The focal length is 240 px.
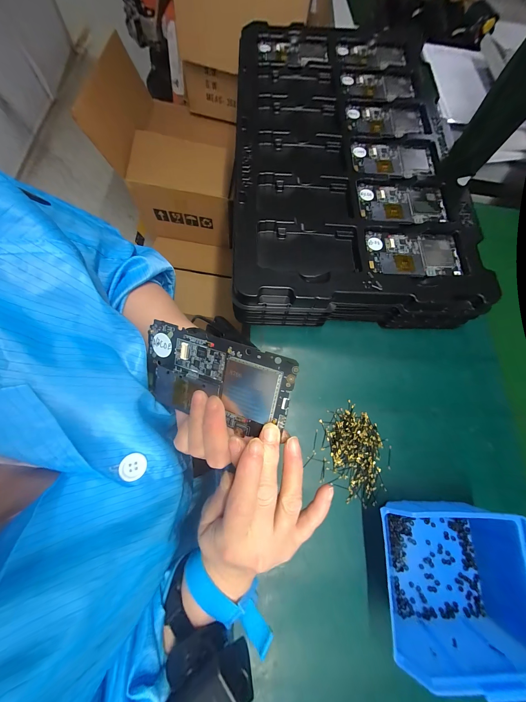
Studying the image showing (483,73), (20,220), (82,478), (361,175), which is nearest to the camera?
(20,220)

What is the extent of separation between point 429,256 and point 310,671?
49.0cm

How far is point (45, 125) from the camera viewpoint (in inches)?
47.42

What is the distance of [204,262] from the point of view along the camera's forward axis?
99.6 cm

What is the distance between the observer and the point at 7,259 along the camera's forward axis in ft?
0.43

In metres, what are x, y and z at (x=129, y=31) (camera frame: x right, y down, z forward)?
(-0.636, -1.521, 1.142)

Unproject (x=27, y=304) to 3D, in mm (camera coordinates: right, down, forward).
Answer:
(-142, -28, 144)

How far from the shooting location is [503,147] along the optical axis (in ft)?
1.46

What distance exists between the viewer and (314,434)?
29.8 cm

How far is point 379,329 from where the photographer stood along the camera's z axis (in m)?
0.35

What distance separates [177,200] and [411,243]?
740 millimetres

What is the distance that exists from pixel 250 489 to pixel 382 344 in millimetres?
279

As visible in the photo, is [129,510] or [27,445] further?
[129,510]

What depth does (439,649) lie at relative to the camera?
220 millimetres

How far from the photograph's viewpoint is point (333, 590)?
26.1 cm

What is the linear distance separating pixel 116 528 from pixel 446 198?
541 millimetres

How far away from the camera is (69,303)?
0.503ft

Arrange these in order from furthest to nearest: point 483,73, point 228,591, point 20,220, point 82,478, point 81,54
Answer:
1. point 81,54
2. point 483,73
3. point 228,591
4. point 82,478
5. point 20,220

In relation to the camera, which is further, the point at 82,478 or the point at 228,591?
the point at 228,591

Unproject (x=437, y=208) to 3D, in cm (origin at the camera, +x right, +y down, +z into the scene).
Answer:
(25.1, -20.4, 34.4)

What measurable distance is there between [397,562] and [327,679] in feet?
0.43

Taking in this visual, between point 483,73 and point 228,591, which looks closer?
point 228,591

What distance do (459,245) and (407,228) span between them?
7.3 centimetres
